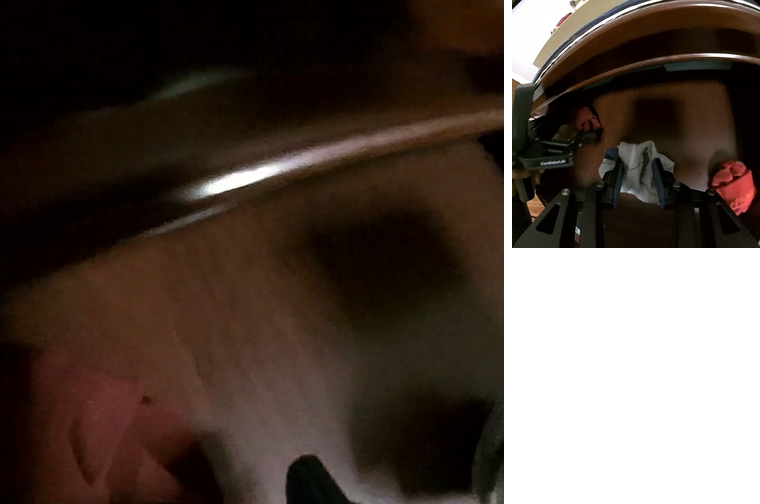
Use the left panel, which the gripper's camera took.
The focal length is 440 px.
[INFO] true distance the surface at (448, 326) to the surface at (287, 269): 8.6 centimeters
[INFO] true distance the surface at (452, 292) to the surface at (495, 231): 6.5 centimeters
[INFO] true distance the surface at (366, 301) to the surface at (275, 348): 4.9 centimeters
